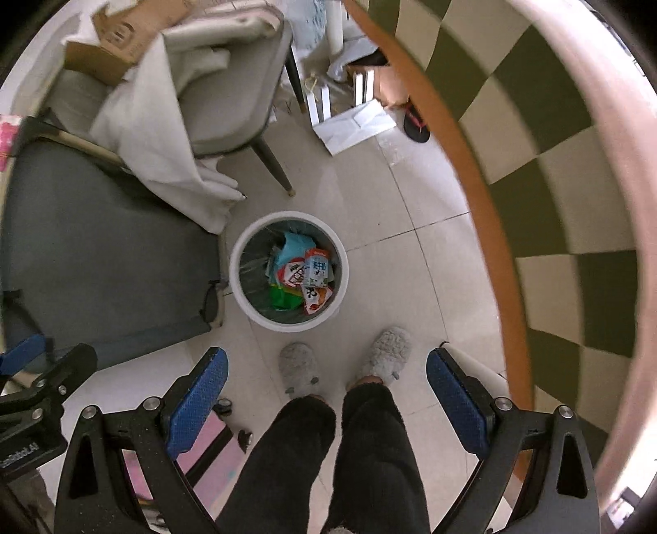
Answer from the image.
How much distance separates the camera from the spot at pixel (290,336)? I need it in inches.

29.8 in

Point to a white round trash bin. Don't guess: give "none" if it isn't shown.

(242,284)

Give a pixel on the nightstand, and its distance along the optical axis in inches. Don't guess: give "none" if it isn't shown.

none

